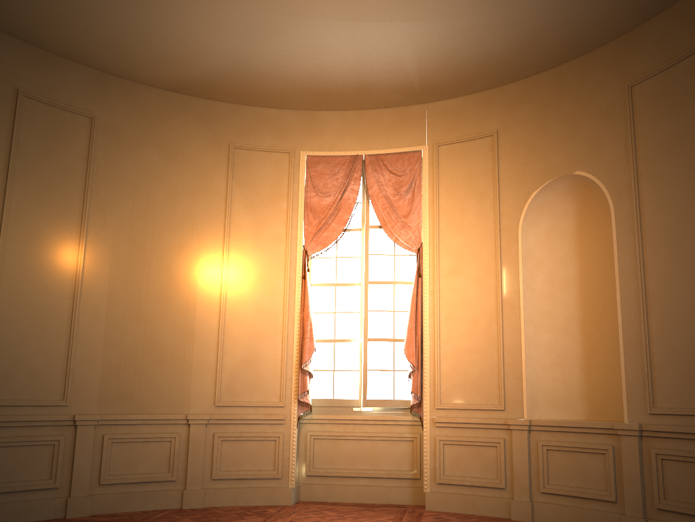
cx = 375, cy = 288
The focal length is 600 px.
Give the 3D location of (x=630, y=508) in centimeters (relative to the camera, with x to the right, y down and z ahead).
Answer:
(201, 173, 475)

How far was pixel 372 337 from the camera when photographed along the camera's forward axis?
21.1 feet

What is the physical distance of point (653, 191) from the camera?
4.93 meters

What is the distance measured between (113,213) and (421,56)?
3.37 m

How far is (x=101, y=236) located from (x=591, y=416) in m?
4.97

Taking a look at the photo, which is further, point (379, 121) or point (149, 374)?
point (379, 121)

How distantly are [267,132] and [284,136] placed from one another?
0.63ft

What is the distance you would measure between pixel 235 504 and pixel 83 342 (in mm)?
2139

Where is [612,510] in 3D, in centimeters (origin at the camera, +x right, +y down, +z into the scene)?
(194, 180, 491)

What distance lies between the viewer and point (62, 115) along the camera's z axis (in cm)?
573

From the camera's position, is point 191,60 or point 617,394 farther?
point 191,60

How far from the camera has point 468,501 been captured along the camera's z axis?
18.7 feet

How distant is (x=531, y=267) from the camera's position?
589 centimetres

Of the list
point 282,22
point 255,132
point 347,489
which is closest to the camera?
point 282,22

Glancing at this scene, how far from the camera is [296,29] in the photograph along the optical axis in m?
5.33

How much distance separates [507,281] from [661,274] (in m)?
1.46

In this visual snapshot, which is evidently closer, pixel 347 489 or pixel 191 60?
pixel 191 60

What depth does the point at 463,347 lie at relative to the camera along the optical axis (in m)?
5.99

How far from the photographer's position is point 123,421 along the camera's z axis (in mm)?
5693

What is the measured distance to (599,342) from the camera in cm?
565

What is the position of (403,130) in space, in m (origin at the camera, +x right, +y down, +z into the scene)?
(0.31, -1.74, 6.65)

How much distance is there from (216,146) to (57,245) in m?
1.93

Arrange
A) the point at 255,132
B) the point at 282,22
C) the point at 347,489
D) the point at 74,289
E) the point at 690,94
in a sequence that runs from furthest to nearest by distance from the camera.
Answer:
1. the point at 255,132
2. the point at 347,489
3. the point at 74,289
4. the point at 282,22
5. the point at 690,94
